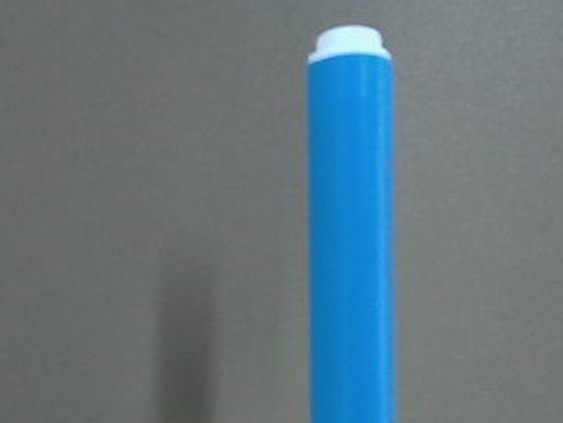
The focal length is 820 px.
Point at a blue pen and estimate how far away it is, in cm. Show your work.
Pixel: (350, 63)
Opposite edges: (313, 354), (393, 354)
Span in pixels = 393 - 313 = 80 px
Real span ≈ 1.3 cm
Depth = focal length * real span / span in pixels = 820 * 1.3 / 80 = 13.3 cm
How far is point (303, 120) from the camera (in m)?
0.242
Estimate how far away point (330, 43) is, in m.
0.131
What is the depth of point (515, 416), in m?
0.240
